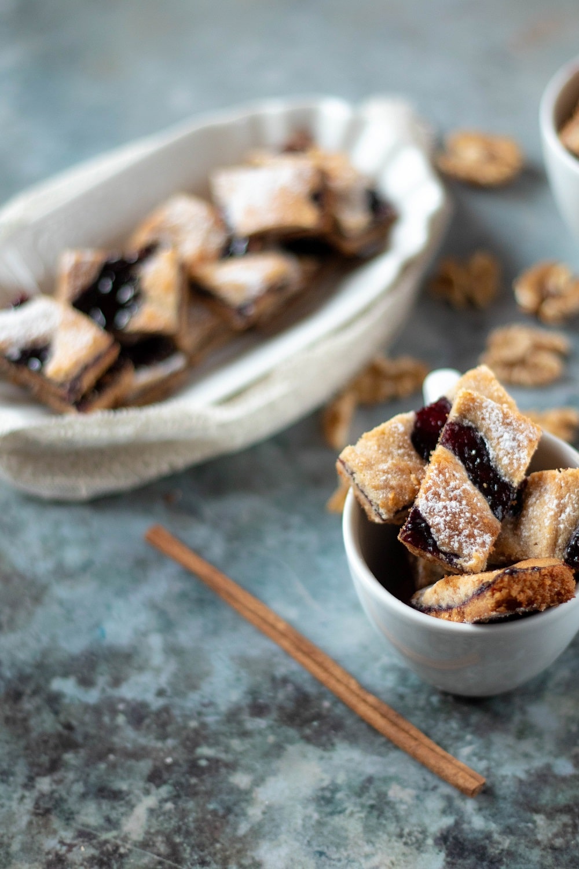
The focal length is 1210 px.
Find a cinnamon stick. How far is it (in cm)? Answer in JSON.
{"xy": [322, 665], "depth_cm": 38.7}
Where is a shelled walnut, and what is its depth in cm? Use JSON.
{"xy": [480, 158], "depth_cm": 56.1}
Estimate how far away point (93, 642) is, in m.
0.41
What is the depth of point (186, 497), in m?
0.45
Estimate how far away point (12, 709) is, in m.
0.39
